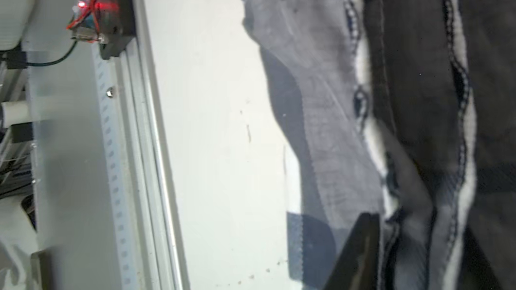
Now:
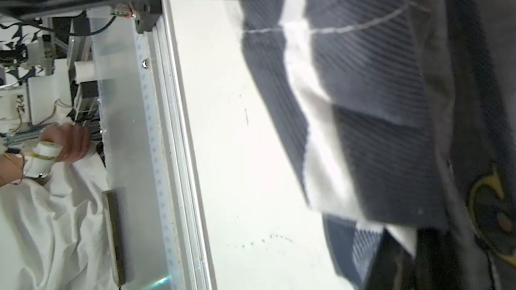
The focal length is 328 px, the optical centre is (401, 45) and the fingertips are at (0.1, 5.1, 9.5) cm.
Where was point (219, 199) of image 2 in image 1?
[207, 233]
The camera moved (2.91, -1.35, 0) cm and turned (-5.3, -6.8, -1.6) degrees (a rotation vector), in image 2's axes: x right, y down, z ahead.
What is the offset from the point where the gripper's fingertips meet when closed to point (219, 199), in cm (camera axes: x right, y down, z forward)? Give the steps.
In image 1: (207, 233)
Lens distortion: small
With the camera's turn undone = (207, 233) rotated by (5.3, 6.8, 1.6) degrees = (259, 181)
Parallax in x = 259 - 219 = 40 px
Pixels from centre = 259 - 401 = -142 px
Depth = (focal length * move right - pixels from centre * move ahead) / parallax = (328 * 2.91 - (-142) * 0) / 40 = (954.48 - 0) / 40 = 954.48 / 40 = 23.9 cm
Right of the camera: about -13.3 cm
Down from the camera: about 10.5 cm
Offset = (right, down, depth) - fingertips = (-13.3, 10.5, 23.9) - (0.1, 5.1, 9.5) = (-13.4, 5.4, 14.4) cm
Between the fingers? no
